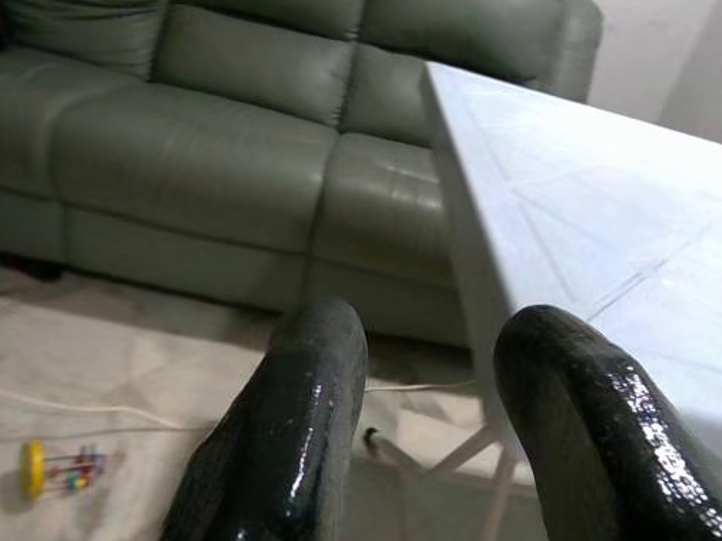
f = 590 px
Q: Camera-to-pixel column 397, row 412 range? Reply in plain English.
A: From the viewpoint of this photo, pixel column 397, row 412 is 121.7 cm away.
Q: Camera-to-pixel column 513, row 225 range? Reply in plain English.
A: Along the camera's viewing axis, pixel column 513, row 225 is 35.0 cm out.
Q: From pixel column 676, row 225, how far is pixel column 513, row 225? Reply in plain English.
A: The 3D distance between pixel column 676, row 225 and pixel column 513, row 225 comes to 17.0 cm.
